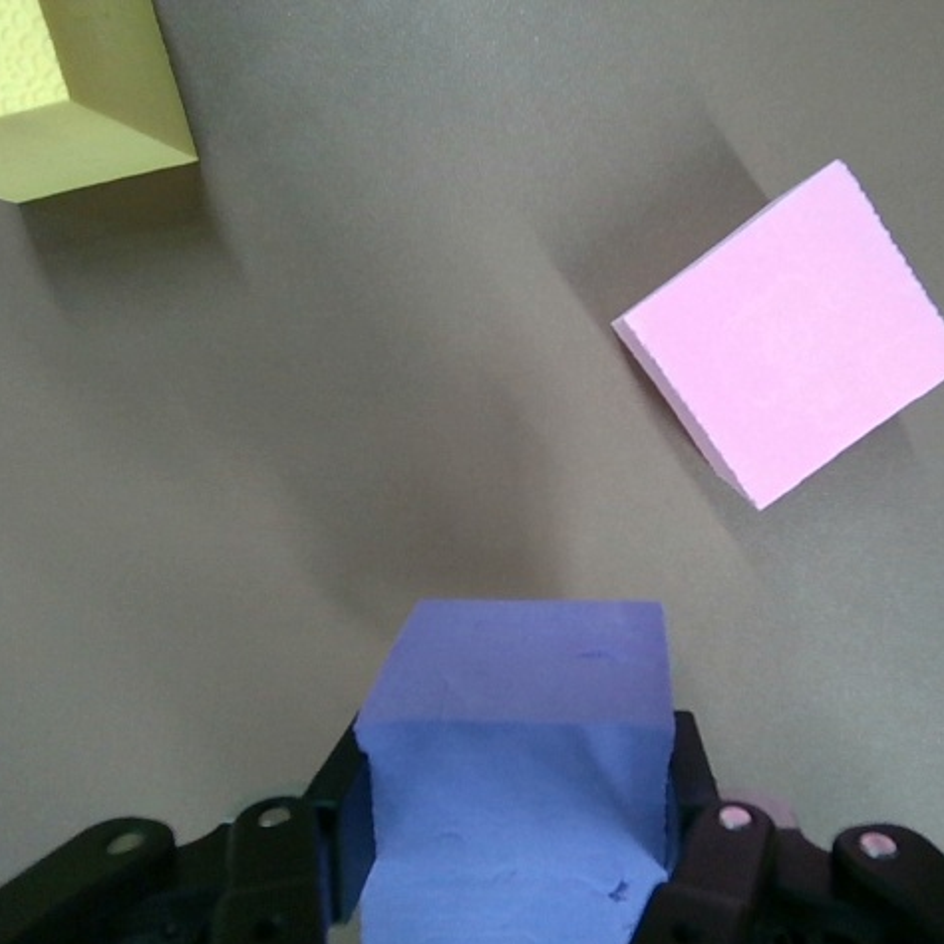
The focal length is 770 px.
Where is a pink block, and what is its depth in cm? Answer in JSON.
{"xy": [789, 362], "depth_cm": 18.8}
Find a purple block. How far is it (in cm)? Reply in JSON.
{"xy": [513, 768], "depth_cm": 13.6}
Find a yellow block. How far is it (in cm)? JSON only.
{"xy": [60, 90], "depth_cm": 17.6}
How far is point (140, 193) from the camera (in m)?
0.24
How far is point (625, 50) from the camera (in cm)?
23.0
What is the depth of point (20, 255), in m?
0.24
